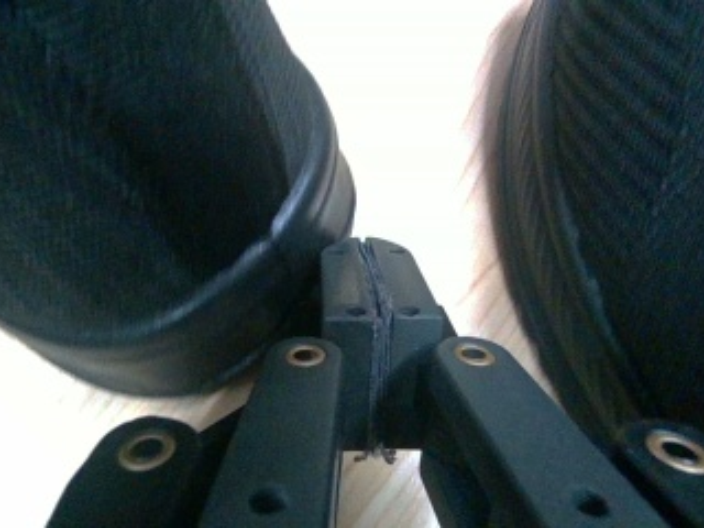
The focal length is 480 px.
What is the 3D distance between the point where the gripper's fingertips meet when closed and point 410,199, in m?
0.030

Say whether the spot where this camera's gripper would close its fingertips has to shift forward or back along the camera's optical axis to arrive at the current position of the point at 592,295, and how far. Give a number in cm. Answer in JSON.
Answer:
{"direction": "back", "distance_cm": 2.0}

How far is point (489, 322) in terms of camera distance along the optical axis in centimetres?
11.4

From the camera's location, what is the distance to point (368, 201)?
124 millimetres

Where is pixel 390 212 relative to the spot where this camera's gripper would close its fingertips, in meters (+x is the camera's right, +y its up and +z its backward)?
(0.009, 0.021, -0.010)

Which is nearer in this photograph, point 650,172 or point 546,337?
point 650,172

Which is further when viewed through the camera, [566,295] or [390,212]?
[390,212]

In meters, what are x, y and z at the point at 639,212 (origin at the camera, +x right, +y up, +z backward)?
(0.048, 0.009, -0.083)

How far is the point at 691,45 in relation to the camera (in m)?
0.076

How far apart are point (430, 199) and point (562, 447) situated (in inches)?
3.08

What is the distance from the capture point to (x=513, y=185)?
0.113 m

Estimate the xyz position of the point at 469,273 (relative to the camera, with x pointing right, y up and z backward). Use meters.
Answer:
(0.028, -0.002, -0.118)

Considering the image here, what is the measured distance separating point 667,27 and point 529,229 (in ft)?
0.140

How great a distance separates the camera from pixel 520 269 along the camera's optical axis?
0.114 meters

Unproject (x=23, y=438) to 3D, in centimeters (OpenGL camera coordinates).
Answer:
(-7.6, -4.0, -10.4)

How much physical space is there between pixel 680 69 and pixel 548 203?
1.24 inches

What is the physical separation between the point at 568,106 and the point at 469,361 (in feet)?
0.191

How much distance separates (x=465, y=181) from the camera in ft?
0.415

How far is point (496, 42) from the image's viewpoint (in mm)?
142

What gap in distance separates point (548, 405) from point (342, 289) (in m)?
0.037

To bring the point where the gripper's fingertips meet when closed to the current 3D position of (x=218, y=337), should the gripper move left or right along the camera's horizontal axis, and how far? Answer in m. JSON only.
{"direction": "left", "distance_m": 0.029}

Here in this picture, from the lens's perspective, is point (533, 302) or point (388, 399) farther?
point (533, 302)

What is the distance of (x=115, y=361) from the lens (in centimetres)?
9.4

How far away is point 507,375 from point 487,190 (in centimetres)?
6.7

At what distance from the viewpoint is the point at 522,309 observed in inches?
4.52
